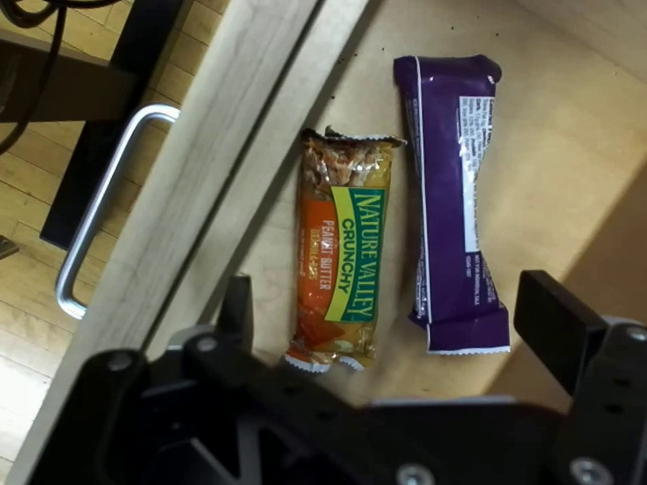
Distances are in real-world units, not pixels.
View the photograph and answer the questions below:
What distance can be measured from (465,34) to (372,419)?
8.31 inches

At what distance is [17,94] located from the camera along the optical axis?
1.535 feet

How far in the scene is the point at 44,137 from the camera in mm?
899

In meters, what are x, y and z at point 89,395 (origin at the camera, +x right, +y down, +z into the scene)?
(-0.046, 0.030, 0.093)

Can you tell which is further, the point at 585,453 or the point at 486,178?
the point at 486,178

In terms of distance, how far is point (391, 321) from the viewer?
0.274 meters

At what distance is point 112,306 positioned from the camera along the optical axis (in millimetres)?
147

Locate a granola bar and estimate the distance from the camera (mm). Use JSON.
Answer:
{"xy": [342, 248], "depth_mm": 234}

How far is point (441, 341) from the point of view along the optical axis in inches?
9.94

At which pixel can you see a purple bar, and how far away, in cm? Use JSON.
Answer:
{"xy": [455, 202], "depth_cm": 22.6}

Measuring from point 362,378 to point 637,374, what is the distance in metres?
0.195

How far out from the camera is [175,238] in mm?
144

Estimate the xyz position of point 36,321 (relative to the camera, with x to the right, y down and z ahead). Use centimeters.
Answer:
(-59.8, 16.5, 99.1)

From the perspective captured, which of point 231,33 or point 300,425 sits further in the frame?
point 231,33

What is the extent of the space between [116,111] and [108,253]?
1.023 feet

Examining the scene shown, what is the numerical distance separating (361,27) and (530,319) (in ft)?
0.504

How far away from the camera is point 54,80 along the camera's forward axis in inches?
20.78

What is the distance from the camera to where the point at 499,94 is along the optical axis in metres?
0.247

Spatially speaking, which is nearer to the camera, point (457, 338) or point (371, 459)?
point (371, 459)
